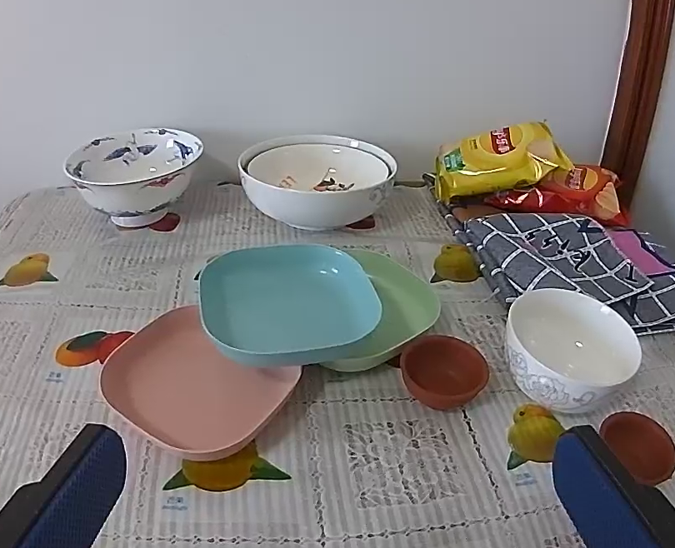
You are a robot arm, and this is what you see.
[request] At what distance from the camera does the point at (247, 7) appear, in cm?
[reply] ~61 cm
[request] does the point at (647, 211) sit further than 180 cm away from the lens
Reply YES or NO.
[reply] NO
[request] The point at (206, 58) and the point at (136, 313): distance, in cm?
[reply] ~37 cm
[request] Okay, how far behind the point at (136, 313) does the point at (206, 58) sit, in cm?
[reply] ~17 cm
